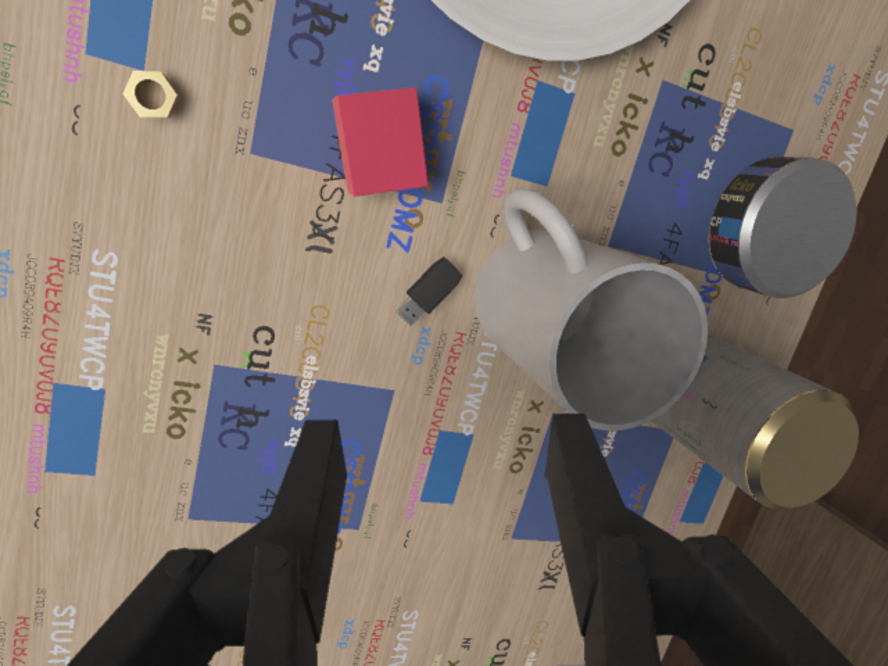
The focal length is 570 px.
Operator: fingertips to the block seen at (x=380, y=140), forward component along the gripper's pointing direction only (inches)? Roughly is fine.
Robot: ~7 in
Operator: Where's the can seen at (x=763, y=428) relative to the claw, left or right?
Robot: Right
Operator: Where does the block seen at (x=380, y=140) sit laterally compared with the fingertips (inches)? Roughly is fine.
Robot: Left by 1 in
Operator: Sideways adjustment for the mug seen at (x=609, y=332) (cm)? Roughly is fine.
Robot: Right by 10 cm
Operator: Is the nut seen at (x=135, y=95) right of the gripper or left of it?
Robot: Left
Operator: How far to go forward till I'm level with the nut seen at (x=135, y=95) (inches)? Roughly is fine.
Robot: ~7 in
